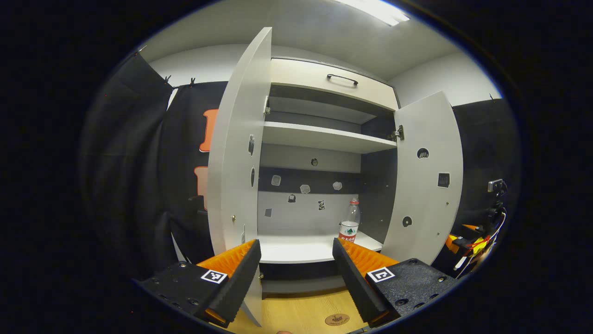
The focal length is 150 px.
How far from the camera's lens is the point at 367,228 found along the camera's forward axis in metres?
0.58

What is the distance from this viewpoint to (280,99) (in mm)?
497

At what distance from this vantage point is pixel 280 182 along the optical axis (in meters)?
0.64

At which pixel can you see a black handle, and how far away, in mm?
(342, 79), 404 mm

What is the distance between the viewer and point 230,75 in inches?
30.62

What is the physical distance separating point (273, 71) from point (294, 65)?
8.2cm

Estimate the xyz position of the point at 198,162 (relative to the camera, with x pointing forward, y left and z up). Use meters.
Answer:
(0.728, 0.569, 0.047)

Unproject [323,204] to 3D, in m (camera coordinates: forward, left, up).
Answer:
(0.673, -0.129, -0.188)

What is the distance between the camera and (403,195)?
402mm

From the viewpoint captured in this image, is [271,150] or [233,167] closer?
[233,167]

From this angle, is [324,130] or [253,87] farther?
[324,130]

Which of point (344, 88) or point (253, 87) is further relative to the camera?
point (344, 88)

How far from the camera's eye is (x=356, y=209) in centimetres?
45.0

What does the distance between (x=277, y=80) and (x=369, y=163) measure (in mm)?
557

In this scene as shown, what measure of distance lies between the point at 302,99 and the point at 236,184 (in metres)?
0.47

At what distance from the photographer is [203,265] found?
0.245 feet

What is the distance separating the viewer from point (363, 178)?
679mm

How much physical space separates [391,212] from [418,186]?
167 mm

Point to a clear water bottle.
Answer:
(350, 226)
